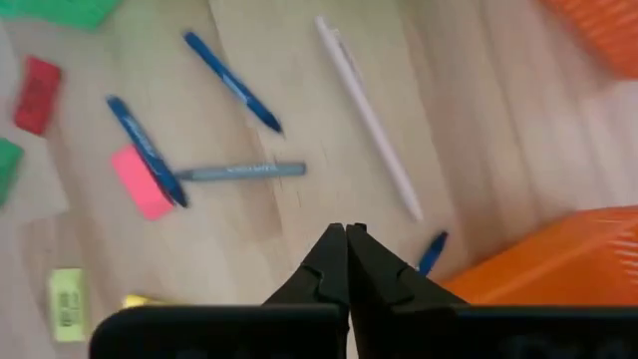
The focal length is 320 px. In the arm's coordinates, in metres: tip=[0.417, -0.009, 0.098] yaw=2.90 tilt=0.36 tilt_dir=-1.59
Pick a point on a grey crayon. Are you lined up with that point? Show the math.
Grey crayon: pixel (264, 170)
Where the gripper would land: (346, 209)
Error right in the image ≈ -0.053 m
Error up in the image ≈ 0.026 m
Image right, in the arm's axes = (cos(yaw), sin(yaw)) = (cos(2.90), sin(2.90)) = (-0.971, 0.239)
Image up, in the arm's axes = (-sin(yaw), cos(yaw)) = (-0.239, -0.971)
Move = error right * image right + error up * image up = -0.053 * (-0.971, 0.239) + 0.026 * (-0.239, -0.971) = (0.045, -0.038) m
New position = tip + move = (0.417, -0.009) + (0.045, -0.038) = (0.462, -0.047) m
Length of the move = sqrt(0.045^2 + (-0.038)^2) = 0.059 m
Lined up (within 0.02 m)? 0.059 >= 0.02, so no
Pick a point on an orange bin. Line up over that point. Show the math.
Orange bin: pixel (559, 280)
Where the gripper would land: (346, 209)
Error right in the image ≈ 0.135 m
Error up in the image ≈ -0.044 m
Image right, in the arm's axes = (cos(yaw), sin(yaw)) = (cos(2.90), sin(2.90)) = (-0.971, 0.239)
Image up, in the arm's axes = (-sin(yaw), cos(yaw)) = (-0.239, -0.971)
Move = error right * image right + error up * image up = 0.135 * (-0.971, 0.239) + (-0.044) * (-0.239, -0.971) = (-0.121, 0.075) m
New position = tip + move = (0.417, -0.009) + (-0.121, 0.075) = (0.296, 0.066) m
Length of the move = sqrt((-0.121)^2 + 0.075^2) = 0.142 m
Lined up already (within 0.02 m)? 0.142 >= 0.02, so no
